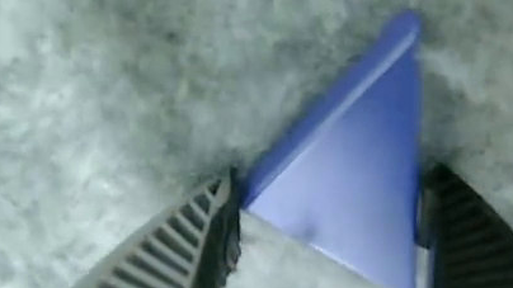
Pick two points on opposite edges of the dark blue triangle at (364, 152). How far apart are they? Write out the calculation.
True size: about 2.9 cm
Edges: (270, 149), (420, 155)
Size in the image = sqrt((420 - 270)^2 + (155 - 149)^2) = 150 px
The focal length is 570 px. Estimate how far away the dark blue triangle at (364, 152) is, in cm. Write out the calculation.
Depth = focal length * true size / size in the image = 570 * 2.9 / 150 = 11.0 cm
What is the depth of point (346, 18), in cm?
10.1
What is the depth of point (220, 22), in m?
0.10
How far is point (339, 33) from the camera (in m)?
0.10
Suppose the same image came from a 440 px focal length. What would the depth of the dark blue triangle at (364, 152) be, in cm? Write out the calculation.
Depth = focal length * true size / size in the image = 440 * 2.9 / 150 = 8.5 cm
